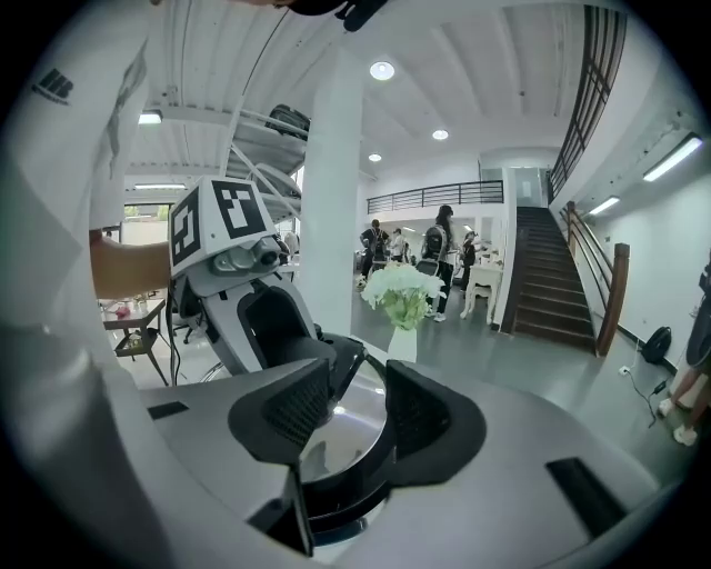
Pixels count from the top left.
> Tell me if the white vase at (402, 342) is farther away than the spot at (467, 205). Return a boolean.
false
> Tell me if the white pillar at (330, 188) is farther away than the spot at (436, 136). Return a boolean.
false
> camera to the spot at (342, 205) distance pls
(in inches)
Looks like 35.3 in.
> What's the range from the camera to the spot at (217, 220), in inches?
I'd say 4.0 in.
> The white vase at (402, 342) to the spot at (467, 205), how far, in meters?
Roughly 6.779 m.
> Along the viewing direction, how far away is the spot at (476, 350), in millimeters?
1477 mm.
